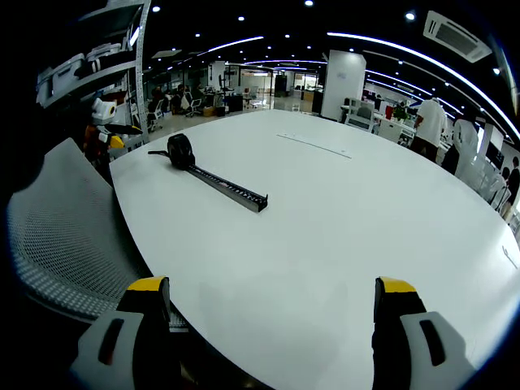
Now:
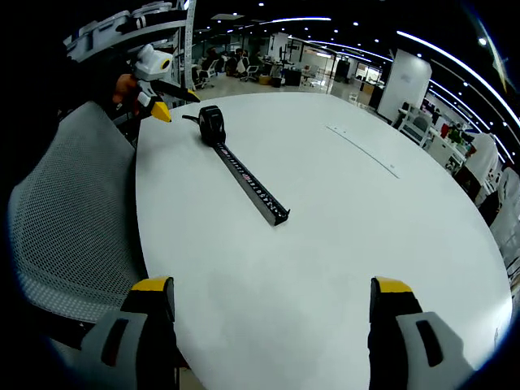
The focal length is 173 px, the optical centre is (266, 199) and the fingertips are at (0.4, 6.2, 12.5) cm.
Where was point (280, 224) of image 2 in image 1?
[263, 209]
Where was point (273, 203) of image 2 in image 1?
[252, 195]
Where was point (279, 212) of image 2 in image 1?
[259, 200]
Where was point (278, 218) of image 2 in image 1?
[260, 204]
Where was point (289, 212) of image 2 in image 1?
[267, 197]
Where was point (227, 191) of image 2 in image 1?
[207, 197]
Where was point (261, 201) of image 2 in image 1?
[241, 197]
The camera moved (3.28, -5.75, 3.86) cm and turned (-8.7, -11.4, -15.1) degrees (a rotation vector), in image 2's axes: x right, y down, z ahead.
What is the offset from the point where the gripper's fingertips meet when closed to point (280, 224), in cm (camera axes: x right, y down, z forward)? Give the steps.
Same point in image 1: (263, 209)
Lens distortion: small
With the camera's turn undone = (263, 209) rotated by (8.7, 11.4, 15.1) degrees = (298, 186)
Parallax in y = 186 − 224 = -38 px
Pixels from centre = 186 − 199 = -13 px
Depth = (focal length × move down − pixels from centre × move ahead) ÷ parallax = (173 × (-5.75) − (-13) × 3.86) ÷ (-38) = (-994.75 − (-50.18)) ÷ (-38) = -944.57 ÷ (-38) = 24.9 cm
Right of the camera = (x − centre x) × depth ÷ focal length = (280 − 266) × 24.9 ÷ 173 = 2.0 cm
Down from the camera = (y − centre y) × depth ÷ focal length = (224 − 199) × 24.9 ÷ 173 = 3.6 cm
Offset = (right, down, depth) − fingertips = (2.0, 3.6, 24.9) − (0.4, 6.2, 12.5) = (1.6, -2.6, 12.4) cm
Is that point where the fingertips would close? no
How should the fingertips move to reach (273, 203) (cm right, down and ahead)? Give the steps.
Same point in image 1: (252, 195)
Lens distortion: small
With the camera's turn undone = (252, 195) rotated by (8.7, 11.4, 15.1) degrees = (291, 170)
Parallax in y = 170 − 203 = -33 px
Pixels from centre = 170 − 199 = -29 px
Depth = (focal length × move down − pixels from centre × move ahead) ÷ parallax = (173 × (-5.75) − (-29) × 3.86) ÷ (-33) = (-994.75 − (-111.94)) ÷ (-33) = -882.81 ÷ (-33) = 26.8 cm
Right of the camera = (x − centre x) × depth ÷ focal length = (273 − 266) × 26.8 ÷ 173 = 1.1 cm
Down from the camera = (y − centre y) × depth ÷ focal length = (203 − 199) × 26.8 ÷ 173 = 0.6 cm
Offset = (right, down, depth) − fingertips = (1.1, 0.6, 26.8) − (0.4, 6.2, 12.5) = (0.7, -5.6, 14.3) cm
Is that point where the fingertips would close? no
